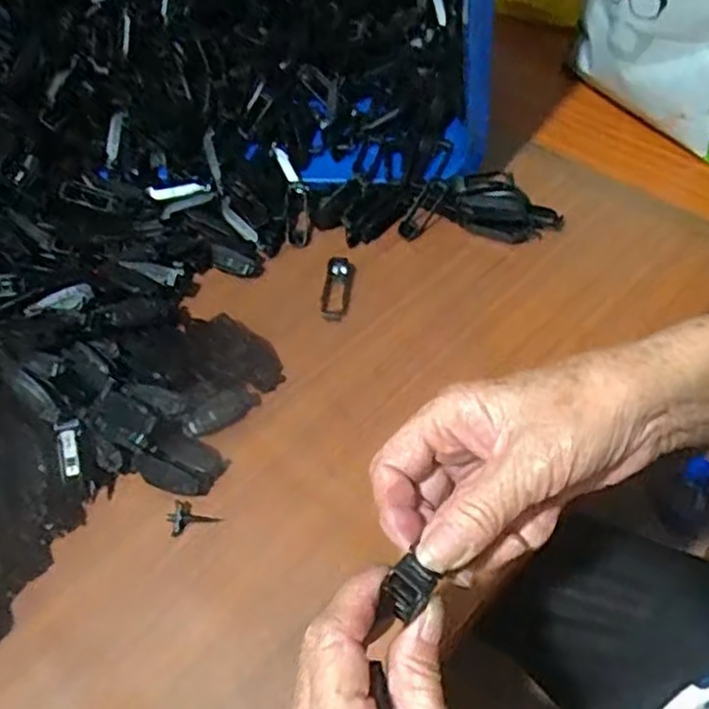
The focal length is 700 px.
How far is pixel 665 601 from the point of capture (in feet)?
2.236

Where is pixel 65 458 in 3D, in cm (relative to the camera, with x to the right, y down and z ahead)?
(-17.8, 6.4, 43.5)

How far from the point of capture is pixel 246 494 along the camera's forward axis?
450mm

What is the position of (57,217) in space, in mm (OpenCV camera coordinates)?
(-252, -116, 597)

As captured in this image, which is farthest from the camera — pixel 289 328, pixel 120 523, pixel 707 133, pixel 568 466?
pixel 707 133

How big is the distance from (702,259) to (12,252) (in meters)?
0.553

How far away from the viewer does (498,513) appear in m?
0.263

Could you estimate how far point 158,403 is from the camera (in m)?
0.457

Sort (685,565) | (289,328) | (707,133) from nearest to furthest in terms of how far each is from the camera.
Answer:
(289,328) → (707,133) → (685,565)

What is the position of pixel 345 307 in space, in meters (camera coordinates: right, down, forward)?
(-0.007, -0.036, 0.535)

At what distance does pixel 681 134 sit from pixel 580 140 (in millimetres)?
86

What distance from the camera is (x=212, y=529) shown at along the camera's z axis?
0.436 meters

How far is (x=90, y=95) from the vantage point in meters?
0.619

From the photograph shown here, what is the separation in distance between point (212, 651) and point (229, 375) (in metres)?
0.183

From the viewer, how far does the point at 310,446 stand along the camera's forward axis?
47.1 centimetres

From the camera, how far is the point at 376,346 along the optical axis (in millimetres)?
517

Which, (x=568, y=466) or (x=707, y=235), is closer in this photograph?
(x=568, y=466)

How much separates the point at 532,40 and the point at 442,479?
64.6 cm

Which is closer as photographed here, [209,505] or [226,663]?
[226,663]

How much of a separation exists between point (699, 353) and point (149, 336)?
361mm

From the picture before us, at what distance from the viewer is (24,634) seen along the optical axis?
0.405 m

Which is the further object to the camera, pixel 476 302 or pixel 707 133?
pixel 707 133

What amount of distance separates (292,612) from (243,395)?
0.154 metres
